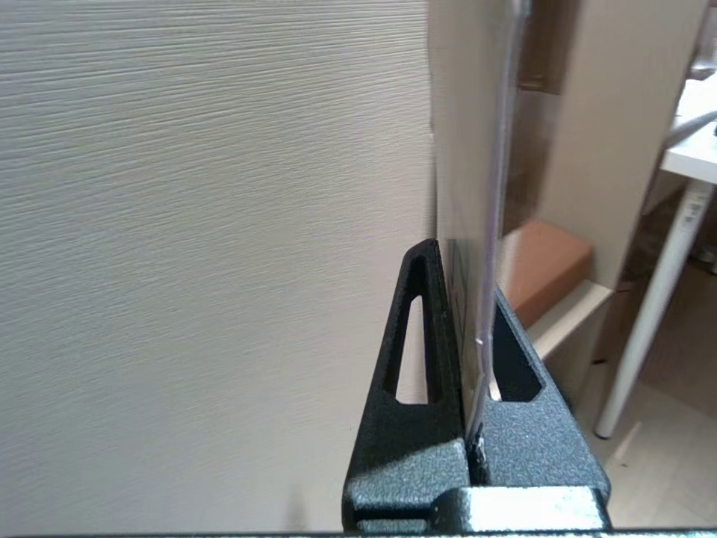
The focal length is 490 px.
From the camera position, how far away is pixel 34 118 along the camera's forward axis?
4.72 inches

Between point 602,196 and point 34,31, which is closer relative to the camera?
point 34,31

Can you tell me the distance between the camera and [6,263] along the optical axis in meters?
0.117

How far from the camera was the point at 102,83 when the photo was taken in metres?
0.118

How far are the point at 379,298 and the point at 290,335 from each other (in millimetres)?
47

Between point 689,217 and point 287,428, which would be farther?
point 689,217

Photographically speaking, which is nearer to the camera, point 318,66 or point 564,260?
point 318,66

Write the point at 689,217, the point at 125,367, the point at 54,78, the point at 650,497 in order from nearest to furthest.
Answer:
the point at 54,78, the point at 125,367, the point at 689,217, the point at 650,497

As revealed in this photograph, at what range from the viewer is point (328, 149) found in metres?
0.166

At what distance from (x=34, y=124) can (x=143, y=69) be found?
28 mm

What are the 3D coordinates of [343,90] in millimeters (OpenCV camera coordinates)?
(-4, -58, 160)

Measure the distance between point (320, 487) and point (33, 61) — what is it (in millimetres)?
215

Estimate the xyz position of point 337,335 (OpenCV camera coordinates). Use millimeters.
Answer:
(-8, 29, 210)

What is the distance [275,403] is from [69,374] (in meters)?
0.083

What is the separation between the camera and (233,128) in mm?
140

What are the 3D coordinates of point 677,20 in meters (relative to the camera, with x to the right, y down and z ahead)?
(0.470, -0.367, 0.679)

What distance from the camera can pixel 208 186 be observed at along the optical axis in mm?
142

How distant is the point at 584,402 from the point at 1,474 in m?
1.322

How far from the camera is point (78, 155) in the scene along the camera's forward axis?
4.70 inches

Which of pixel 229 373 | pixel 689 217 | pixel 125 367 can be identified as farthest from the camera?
pixel 689 217

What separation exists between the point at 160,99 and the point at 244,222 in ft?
0.142

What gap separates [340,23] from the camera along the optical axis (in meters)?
0.150

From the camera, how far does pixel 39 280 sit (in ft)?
0.394
